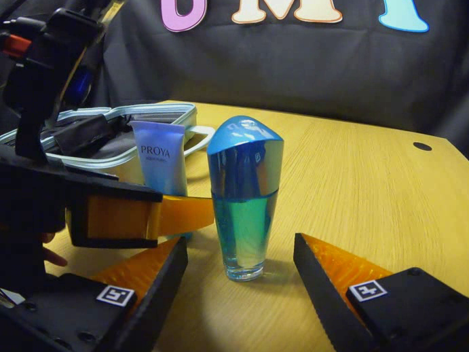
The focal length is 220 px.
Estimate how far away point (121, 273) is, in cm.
8.4
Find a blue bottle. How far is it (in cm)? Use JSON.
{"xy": [246, 147], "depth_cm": 9.9}
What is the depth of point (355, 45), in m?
0.522
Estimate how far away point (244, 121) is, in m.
0.110
